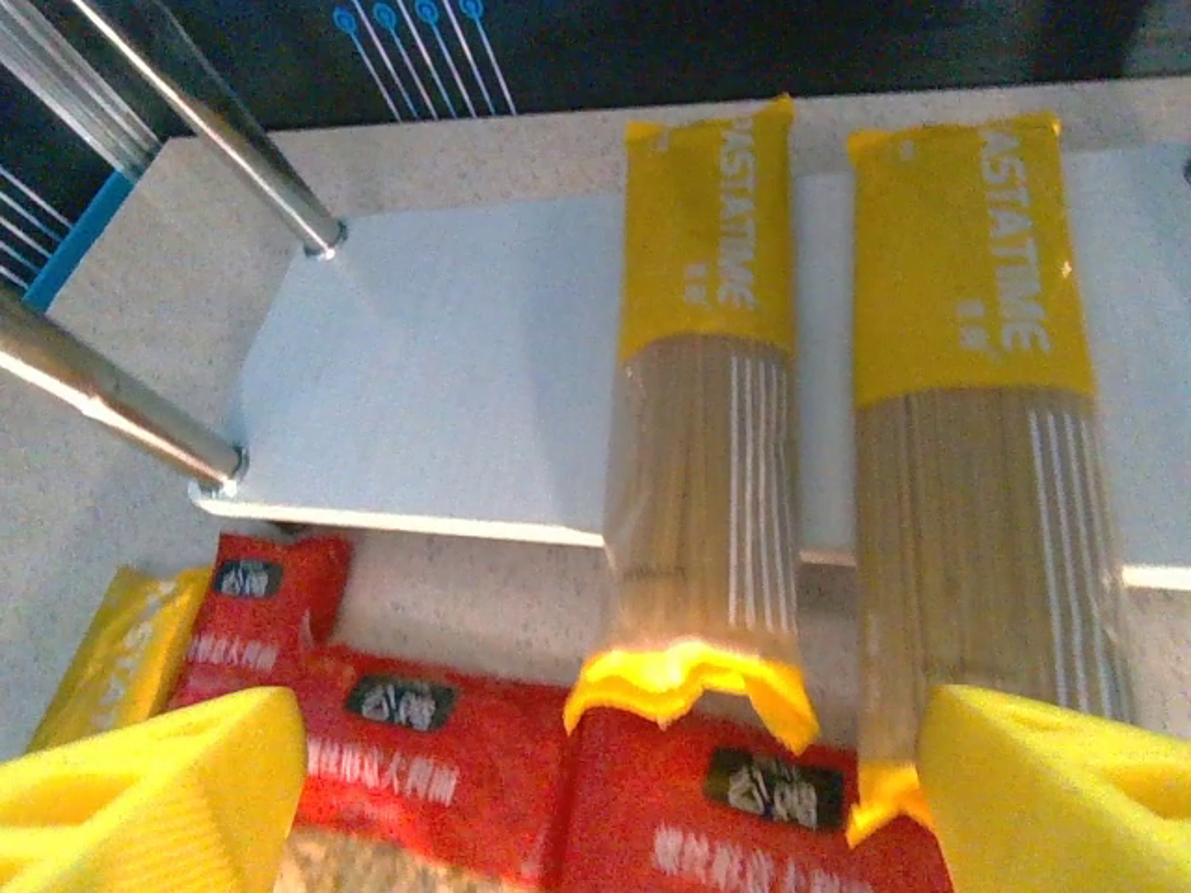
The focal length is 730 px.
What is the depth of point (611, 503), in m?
0.288
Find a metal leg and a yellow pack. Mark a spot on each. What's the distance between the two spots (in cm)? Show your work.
Metal leg: at (43, 354), depth ~ 28.8 cm
Yellow pack: at (125, 665), depth ~ 38.9 cm
Gap across the image ~ 15.7 cm
Depth gap = 38.9 - 28.8 = 10.1 cm
Distance = sqrt(gap across the image**2 + depth gap**2) = sqrt(15.7**2 + 10.1**2) = 18.7 cm
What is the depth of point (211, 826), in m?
0.073
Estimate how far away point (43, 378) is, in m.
0.294
